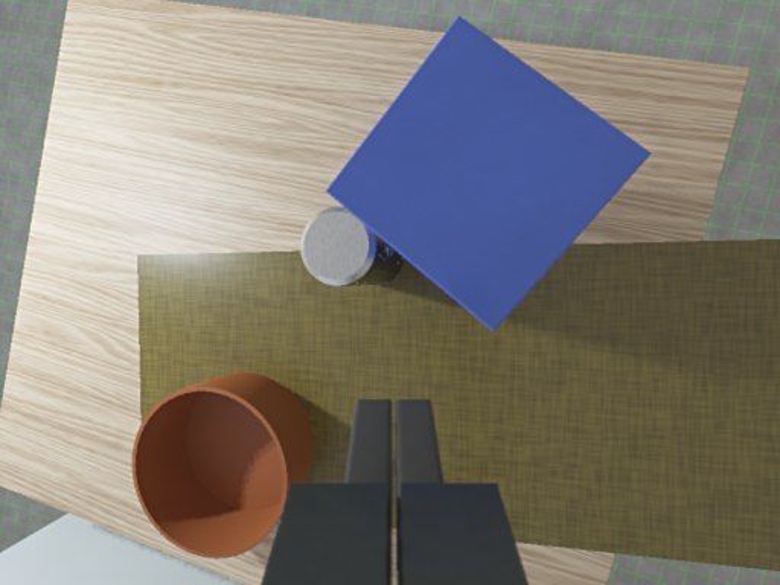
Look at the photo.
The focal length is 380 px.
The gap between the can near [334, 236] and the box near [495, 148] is 0.2in.
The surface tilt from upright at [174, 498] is 2°.
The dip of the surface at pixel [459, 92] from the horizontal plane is 0°.
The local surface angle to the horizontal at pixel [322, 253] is 0°.
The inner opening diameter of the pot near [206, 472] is 5.9in.
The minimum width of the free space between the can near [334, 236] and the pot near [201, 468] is 5.5in.
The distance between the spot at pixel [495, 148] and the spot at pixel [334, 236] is 5.5in.
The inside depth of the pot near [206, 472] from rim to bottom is 2.6in.
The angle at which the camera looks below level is 79°.
